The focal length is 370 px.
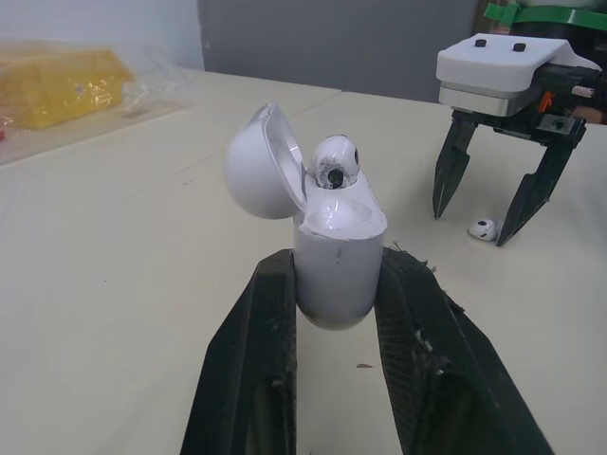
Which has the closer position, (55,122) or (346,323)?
(346,323)

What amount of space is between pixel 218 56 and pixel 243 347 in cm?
89.8

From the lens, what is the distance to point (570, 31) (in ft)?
0.647

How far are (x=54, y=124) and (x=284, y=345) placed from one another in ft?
1.623

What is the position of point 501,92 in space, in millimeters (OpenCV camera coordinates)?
(91, -62, 170)

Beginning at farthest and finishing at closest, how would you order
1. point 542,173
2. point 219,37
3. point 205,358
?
point 219,37
point 542,173
point 205,358

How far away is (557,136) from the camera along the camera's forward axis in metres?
0.211

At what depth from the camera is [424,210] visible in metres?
0.281

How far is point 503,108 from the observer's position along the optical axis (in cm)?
17.3

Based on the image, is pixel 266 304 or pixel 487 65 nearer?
pixel 266 304

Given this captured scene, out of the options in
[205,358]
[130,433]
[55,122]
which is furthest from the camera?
[55,122]

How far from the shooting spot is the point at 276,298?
7.2 centimetres

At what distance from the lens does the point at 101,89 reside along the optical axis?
46.2 centimetres

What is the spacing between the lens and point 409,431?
0.067 m

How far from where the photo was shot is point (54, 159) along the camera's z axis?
0.369 m

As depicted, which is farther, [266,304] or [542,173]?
[542,173]

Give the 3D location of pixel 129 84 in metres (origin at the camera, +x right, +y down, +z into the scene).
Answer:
(-0.228, -0.185, 0.484)

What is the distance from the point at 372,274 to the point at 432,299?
1.5 centimetres

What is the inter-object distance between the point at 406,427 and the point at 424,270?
3.1 cm

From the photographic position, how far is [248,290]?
76 mm

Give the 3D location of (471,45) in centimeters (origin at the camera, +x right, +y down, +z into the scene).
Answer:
(8.5, -9.2, 18.7)

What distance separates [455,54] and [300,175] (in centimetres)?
14.1

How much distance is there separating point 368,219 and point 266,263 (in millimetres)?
25
